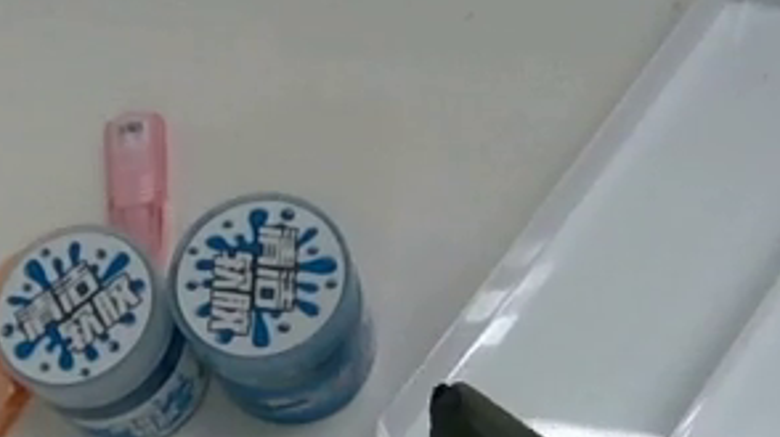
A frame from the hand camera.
Query: If you stood in front of the camera facing into its lens, which hand would be on the side of the round blue jar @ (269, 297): right or left?
Result: right
Query: If you had to point to where the round blue jar isn't, would you point left or right of centre?
Result: right
